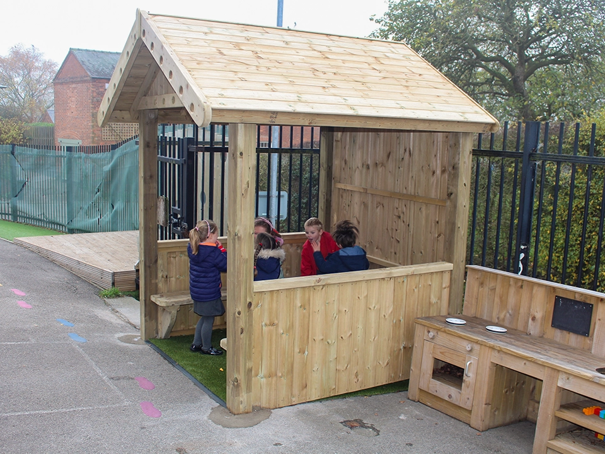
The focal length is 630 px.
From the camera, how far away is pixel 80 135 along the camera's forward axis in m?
42.8

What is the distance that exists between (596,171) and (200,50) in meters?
4.69

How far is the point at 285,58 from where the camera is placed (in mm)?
5776

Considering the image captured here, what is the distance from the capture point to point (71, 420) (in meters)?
5.01

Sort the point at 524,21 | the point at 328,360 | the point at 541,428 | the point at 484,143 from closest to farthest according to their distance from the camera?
1. the point at 541,428
2. the point at 328,360
3. the point at 484,143
4. the point at 524,21

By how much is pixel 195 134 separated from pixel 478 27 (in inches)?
570

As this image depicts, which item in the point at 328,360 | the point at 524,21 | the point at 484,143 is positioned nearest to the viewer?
the point at 328,360

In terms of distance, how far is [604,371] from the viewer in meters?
4.56

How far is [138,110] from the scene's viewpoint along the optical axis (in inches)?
271

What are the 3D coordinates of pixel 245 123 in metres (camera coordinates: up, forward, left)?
(0.81, 4.92, 0.45)

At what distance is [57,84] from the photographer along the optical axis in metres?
45.7

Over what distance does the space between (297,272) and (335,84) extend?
3.18 meters

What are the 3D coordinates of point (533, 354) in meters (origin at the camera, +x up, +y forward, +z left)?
(-0.99, 4.87, -1.80)

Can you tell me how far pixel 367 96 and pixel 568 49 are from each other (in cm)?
1565

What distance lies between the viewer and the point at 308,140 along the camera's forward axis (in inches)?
915

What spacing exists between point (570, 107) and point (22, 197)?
1578cm

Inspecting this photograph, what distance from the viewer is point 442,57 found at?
64.7 ft

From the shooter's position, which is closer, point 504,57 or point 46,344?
point 46,344

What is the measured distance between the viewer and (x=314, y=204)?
16.1 m

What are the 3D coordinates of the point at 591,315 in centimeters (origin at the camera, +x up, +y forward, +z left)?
(-73, 512, -237)

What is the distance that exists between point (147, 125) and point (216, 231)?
4.99ft

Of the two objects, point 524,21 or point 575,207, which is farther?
point 524,21

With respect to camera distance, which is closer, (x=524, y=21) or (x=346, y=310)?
(x=346, y=310)
